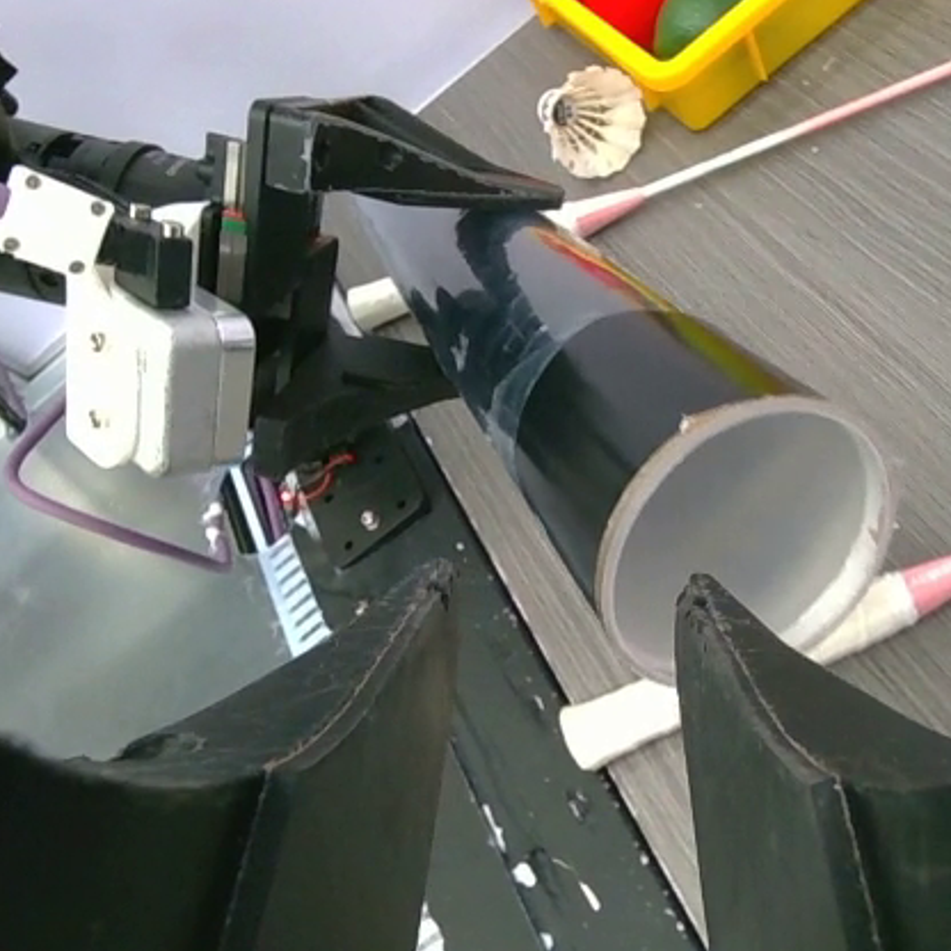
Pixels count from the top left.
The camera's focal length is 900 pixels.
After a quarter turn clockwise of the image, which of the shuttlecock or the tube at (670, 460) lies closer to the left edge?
the tube
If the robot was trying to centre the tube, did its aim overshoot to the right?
no
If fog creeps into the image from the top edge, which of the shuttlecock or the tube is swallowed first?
the shuttlecock
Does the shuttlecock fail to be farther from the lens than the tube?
no
